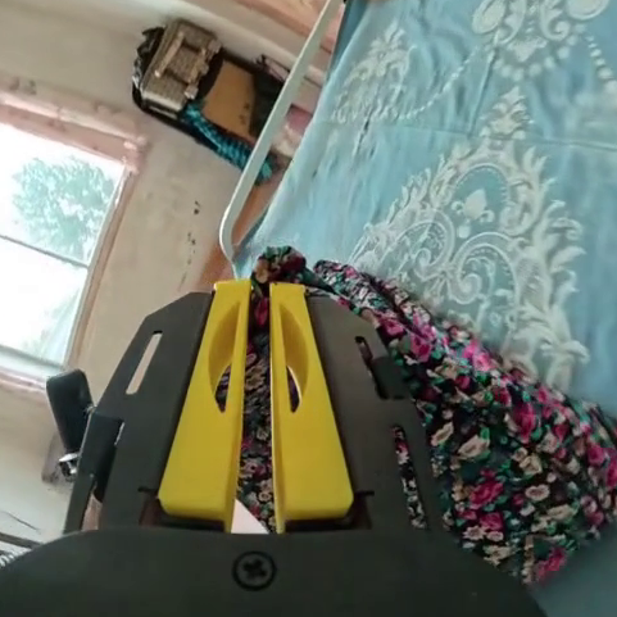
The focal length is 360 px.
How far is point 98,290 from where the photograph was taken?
2.86m

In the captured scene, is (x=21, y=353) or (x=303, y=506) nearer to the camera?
(x=303, y=506)

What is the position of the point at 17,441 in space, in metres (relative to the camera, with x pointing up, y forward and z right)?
(-1.611, 3.193, -3.329)

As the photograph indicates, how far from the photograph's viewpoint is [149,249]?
2.85 meters

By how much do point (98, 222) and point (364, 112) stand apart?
2.86 m

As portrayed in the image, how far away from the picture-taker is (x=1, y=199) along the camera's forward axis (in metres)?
2.38

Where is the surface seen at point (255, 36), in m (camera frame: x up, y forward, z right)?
(1.409, 1.557, -0.233)

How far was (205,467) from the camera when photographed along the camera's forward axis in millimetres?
65

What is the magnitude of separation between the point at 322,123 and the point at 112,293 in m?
2.74

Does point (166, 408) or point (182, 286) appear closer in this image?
point (166, 408)

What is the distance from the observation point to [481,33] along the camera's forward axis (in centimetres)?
43.4

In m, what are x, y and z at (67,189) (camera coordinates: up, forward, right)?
(1.016, 2.539, -2.028)

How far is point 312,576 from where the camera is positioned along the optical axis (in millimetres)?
46

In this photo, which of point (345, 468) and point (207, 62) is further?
point (207, 62)

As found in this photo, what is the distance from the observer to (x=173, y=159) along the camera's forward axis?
256.8 centimetres

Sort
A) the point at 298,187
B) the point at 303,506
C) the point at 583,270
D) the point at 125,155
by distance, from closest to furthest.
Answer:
the point at 303,506 < the point at 583,270 < the point at 298,187 < the point at 125,155

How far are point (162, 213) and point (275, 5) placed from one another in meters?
1.87

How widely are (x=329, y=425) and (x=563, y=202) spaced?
1.197 ft

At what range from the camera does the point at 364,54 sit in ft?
2.45

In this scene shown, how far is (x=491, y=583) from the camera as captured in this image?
4.6cm

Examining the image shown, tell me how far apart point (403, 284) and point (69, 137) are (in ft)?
9.38

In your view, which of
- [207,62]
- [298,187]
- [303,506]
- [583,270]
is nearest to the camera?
[303,506]

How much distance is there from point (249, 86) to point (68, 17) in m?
1.60
